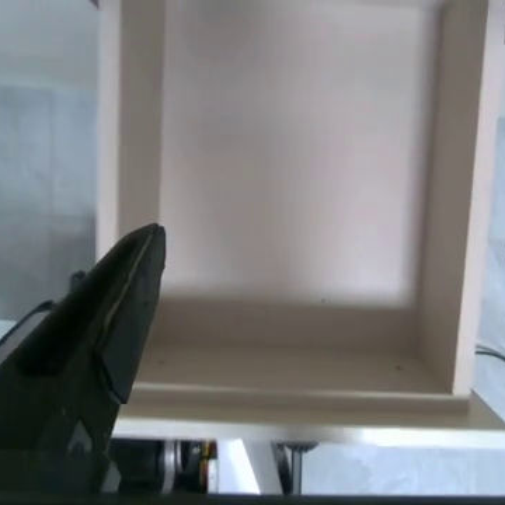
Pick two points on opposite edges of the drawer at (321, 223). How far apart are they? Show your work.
Real size ≈ 36.2 cm
Endpoints: (98, 223), (487, 223)
Size in the image = 487 - 98 = 389 px
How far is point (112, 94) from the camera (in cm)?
41.7
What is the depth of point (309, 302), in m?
0.56
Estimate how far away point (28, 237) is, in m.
0.90
